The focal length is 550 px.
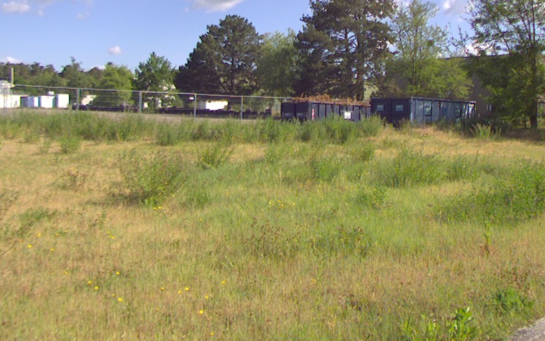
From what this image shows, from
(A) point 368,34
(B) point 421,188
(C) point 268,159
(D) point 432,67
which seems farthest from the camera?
(A) point 368,34

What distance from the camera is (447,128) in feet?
84.3

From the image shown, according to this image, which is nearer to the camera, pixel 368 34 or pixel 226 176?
pixel 226 176

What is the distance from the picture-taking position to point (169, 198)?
8356mm

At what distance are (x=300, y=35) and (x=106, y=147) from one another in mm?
51715

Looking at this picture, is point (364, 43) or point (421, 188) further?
point (364, 43)

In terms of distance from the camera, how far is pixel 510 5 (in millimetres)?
28401

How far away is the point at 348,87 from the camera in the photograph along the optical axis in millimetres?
62204

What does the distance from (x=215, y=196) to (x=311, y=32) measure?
190 ft

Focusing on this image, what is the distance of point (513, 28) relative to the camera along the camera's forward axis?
2983 centimetres

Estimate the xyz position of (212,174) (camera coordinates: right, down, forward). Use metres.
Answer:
(-1.11, 0.05, 10.33)

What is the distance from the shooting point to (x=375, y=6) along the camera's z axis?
68.7m

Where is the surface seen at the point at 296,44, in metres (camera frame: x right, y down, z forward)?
(3.16, -15.40, 69.36)

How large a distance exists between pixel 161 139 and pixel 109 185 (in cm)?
776

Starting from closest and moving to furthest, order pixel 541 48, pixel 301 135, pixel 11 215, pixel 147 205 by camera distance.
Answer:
pixel 11 215 → pixel 147 205 → pixel 301 135 → pixel 541 48

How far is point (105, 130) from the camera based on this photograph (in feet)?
58.7

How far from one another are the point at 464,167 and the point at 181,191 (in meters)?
7.35

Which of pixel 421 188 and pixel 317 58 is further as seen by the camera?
pixel 317 58

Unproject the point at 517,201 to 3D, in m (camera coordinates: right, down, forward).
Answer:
(3.23, 0.38, 7.29)

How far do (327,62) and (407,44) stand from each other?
9.18m

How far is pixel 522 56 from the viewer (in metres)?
26.0

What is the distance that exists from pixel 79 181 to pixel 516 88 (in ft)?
79.9

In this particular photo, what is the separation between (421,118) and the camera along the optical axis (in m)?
27.2
